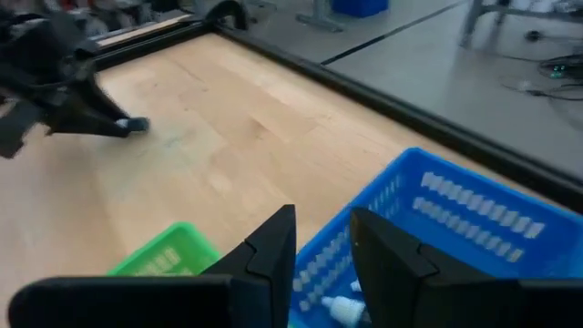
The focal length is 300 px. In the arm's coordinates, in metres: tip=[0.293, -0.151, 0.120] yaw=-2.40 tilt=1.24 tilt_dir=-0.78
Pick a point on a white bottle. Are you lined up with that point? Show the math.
White bottle: pixel (342, 309)
Where the gripper would land if lowered vertically: below the image
Gap right in the image ≈ 0.007 m
Gap up in the image ≈ 0.011 m
Image right, in the arm's axes = (cos(yaw), sin(yaw)) = (cos(-2.40), sin(-2.40)) = (-0.737, -0.675)
Image up, in the arm's axes = (-sin(yaw), cos(yaw)) = (0.675, -0.737)
Move = gap right · image right + gap up · image up = 0.007 · (-0.737, -0.675) + 0.011 · (0.675, -0.737) = (0.002, -0.013) m
New position = tip + move = (0.293, -0.151) + (0.002, -0.013) = (0.295, -0.164) m
Length of the move = √(0.002² + (-0.013)²) = 0.013 m
Lined up (within 0.02 m)? 0.013 < 0.02, so yes
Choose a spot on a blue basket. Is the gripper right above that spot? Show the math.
Blue basket: pixel (455, 219)
Where the gripper would land if lowered vertically: below the image
Gap right in the image ≈ 0.099 m
Gap up in the image ≈ 0.069 m
Image right, in the arm's axes = (cos(yaw), sin(yaw)) = (cos(-2.40), sin(-2.40)) = (-0.737, -0.675)
Image up, in the arm's axes = (-sin(yaw), cos(yaw)) = (0.675, -0.737)
Move = gap right · image right + gap up · image up = 0.099 · (-0.737, -0.675) + 0.069 · (0.675, -0.737) = (-0.026, -0.118) m
New position = tip + move = (0.293, -0.151) + (-0.026, -0.118) = (0.267, -0.269) m
Length of the move = √((-0.026)² + (-0.118)²) = 0.121 m
Lined up (within 0.02 m)? 0.121 ≥ 0.02, so no
